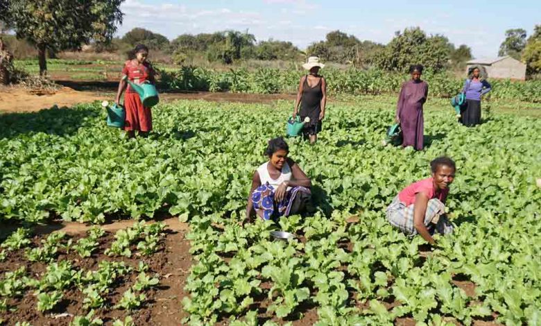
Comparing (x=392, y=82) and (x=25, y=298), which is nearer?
(x=25, y=298)

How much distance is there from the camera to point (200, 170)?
5.50 m

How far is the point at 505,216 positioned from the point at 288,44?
2613 inches

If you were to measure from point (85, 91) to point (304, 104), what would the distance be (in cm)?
1453

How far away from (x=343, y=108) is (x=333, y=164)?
6359mm

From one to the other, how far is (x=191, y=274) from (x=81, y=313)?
825 millimetres

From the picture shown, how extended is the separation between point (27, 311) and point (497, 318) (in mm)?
3300

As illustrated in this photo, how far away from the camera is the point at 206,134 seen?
7.74 meters

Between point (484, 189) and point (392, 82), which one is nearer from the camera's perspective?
point (484, 189)

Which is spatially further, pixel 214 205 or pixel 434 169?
pixel 214 205

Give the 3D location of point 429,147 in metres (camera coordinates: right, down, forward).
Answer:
(2.83, -0.28, 7.84)

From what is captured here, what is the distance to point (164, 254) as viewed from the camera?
4.00 m

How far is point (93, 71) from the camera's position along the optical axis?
30094 millimetres

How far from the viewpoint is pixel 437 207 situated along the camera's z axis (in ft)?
12.9

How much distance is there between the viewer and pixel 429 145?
8188mm

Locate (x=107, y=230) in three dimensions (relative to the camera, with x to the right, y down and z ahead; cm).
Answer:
(-164, 68, 445)

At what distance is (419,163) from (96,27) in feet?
53.3

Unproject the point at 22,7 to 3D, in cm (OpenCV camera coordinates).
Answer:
(-952, -598, 1691)

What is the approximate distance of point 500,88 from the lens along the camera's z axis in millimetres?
25359

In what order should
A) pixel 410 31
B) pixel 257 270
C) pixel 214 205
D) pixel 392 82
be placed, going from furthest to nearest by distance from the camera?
pixel 410 31
pixel 392 82
pixel 214 205
pixel 257 270

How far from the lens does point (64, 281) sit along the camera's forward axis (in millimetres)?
3332

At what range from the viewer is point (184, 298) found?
122 inches

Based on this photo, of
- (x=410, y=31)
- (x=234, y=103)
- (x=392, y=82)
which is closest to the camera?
(x=234, y=103)
